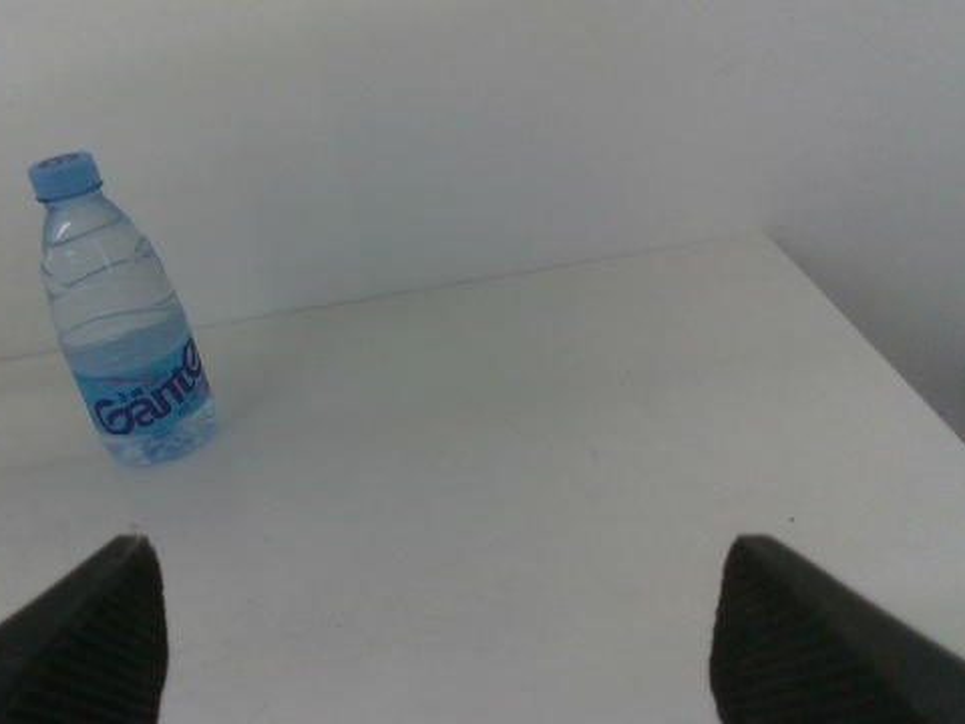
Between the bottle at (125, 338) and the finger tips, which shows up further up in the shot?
The bottle at (125, 338) is further up in the shot.
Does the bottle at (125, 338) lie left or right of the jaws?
Going by the photo, left.
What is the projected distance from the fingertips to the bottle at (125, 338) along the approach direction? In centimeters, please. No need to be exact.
Around 34 centimeters forward.
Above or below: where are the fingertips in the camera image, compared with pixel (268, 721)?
The fingertips appear above pixel (268, 721) in the camera image.
